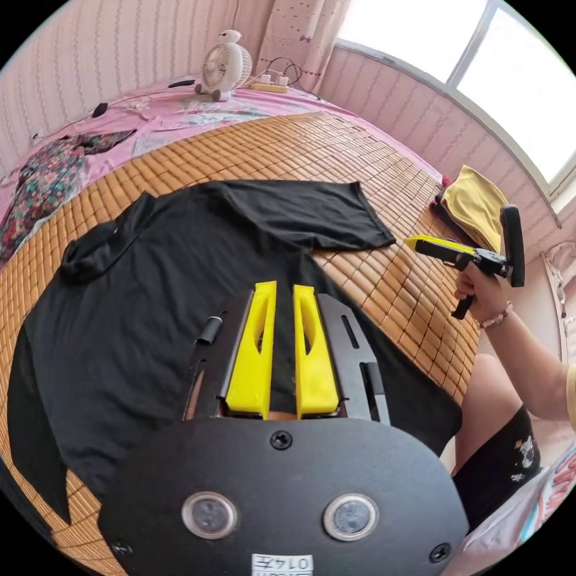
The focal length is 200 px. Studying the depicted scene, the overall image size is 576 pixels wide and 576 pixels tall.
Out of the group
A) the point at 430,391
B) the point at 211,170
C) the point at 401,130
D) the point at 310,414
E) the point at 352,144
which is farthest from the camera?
the point at 401,130

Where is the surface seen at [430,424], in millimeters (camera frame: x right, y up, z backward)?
(206, -201, -205)

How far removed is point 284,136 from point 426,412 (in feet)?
2.19

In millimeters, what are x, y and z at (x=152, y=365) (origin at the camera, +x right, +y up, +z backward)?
(-152, -88, -185)

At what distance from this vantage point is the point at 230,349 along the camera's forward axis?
0.08 meters

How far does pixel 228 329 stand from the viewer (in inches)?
3.42

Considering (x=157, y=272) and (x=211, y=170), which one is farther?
(x=211, y=170)

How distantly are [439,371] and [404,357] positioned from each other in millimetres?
91

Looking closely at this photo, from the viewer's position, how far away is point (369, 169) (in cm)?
45.4

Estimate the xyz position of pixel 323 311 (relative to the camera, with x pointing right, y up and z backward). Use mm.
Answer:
(18, -12, -99)

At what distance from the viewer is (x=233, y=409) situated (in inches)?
2.37

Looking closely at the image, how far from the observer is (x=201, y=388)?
0.207 ft

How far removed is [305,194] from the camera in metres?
0.35

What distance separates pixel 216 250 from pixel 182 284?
0.218ft

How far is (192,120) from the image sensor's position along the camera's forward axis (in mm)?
427

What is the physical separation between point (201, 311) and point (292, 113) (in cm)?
73.5

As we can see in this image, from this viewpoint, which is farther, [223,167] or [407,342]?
[223,167]

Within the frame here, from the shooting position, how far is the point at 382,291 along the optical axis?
28.7cm

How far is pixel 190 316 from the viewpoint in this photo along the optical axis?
0.22 metres

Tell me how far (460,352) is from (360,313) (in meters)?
0.24

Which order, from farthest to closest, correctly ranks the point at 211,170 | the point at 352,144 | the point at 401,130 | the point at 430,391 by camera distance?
the point at 401,130, the point at 352,144, the point at 211,170, the point at 430,391

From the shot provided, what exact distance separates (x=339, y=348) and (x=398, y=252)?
12.82 inches
